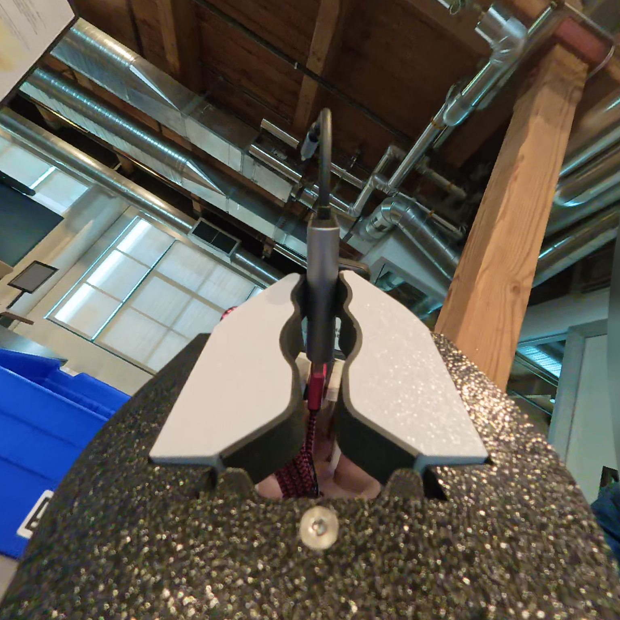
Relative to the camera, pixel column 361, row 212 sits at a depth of 10 feet.
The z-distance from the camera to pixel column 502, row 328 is 3 feet.
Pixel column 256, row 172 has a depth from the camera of 10 feet.
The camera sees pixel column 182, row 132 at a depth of 10 feet.
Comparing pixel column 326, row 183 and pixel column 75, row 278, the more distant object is pixel column 75, row 278.
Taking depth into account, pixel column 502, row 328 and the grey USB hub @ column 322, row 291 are 3 feet apart.
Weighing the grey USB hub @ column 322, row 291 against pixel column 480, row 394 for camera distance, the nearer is pixel column 480, row 394.
